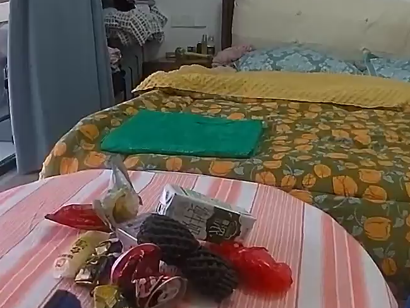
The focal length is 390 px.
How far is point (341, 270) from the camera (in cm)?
47.0
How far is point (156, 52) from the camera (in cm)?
260.1
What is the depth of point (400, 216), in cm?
66.9
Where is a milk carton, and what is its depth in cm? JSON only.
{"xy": [208, 217], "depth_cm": 46.8}
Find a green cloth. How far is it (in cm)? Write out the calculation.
Location: (184, 137)
Opposite edges: (107, 132), (262, 135)
Size in pixels = sqrt((262 - 107)^2 + (135 - 132)^2) = 155 px
True size: about 36.5 cm
Depth = focal length * true size / size in pixels = 390 * 36.5 / 155 = 91.8 cm
